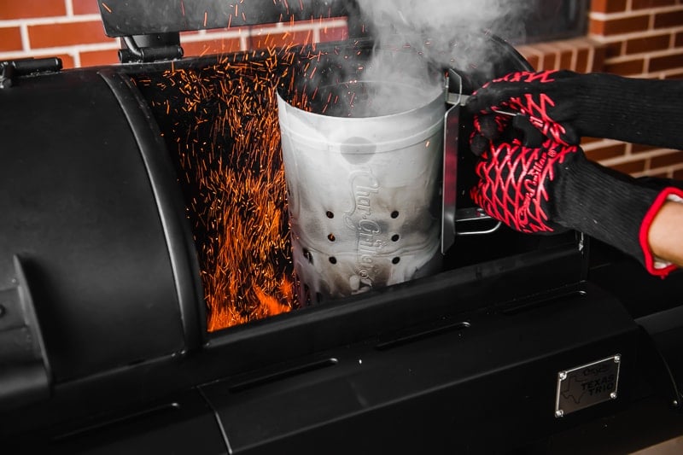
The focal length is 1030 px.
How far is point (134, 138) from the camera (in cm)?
119.6
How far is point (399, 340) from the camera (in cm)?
126.4
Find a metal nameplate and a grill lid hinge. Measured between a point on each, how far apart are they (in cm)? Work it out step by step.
Metal nameplate: at (587, 385), depth ≈ 130.9 cm
Grill lid hinge: at (150, 48), depth ≈ 137.9 cm
Difference in the image plane ≈ 72.1 cm
Depth difference = 137.9 − 130.9 = 7.0 cm
Distance = √(difference in the image plane² + depth difference²) = √(72.1² + 7.0²) = 72.4 cm
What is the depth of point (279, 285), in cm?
153.5
